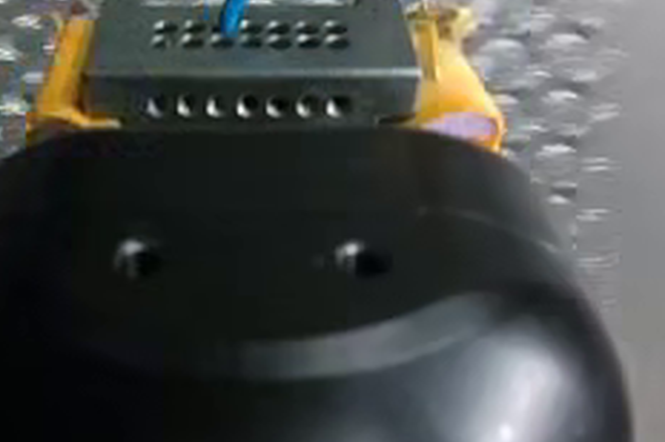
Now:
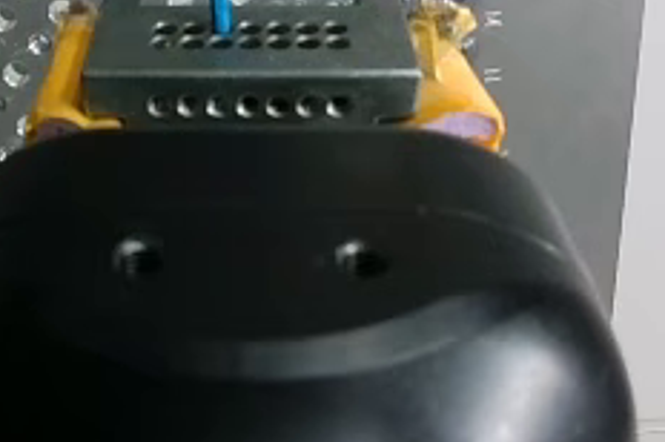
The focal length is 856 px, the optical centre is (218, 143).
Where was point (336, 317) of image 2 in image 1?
on the gripper
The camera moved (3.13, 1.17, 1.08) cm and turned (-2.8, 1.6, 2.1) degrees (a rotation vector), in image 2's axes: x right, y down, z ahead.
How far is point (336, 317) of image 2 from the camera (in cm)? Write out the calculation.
Match in image 1: it moves with the camera, so can't triangulate
Estimated depth ≈ 7.2 cm
